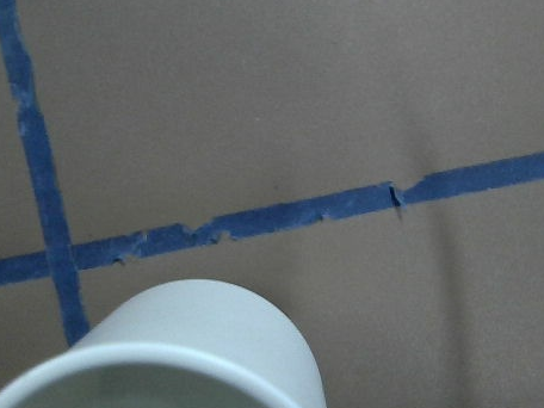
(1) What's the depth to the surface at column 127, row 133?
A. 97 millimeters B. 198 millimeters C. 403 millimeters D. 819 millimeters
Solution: B
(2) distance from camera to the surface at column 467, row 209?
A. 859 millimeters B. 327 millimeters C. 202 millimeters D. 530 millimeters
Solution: C
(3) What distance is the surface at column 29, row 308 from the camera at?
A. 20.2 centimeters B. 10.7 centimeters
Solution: A
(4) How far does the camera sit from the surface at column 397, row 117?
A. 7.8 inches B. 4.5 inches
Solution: A
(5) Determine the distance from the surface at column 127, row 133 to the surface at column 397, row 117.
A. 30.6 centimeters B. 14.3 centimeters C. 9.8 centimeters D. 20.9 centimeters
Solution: C
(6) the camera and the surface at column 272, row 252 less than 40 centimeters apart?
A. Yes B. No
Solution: A
